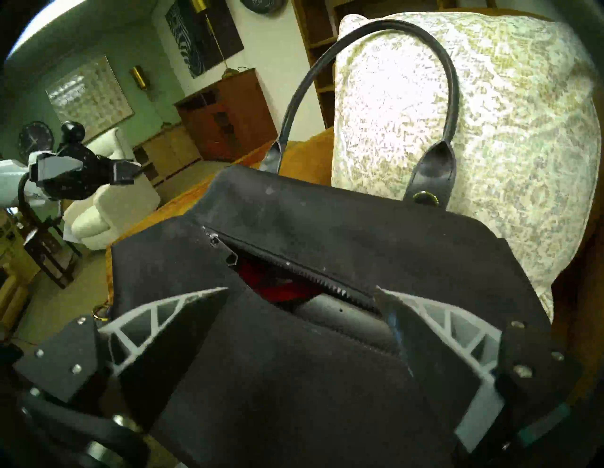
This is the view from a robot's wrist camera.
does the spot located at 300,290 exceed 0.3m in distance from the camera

No

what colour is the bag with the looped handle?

the bag is black.

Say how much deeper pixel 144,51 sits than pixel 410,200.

2.9m

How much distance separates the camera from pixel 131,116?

3.3m

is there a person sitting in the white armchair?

no, it's empty

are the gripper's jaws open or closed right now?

the gripper is open, with its two fingers spread apart.

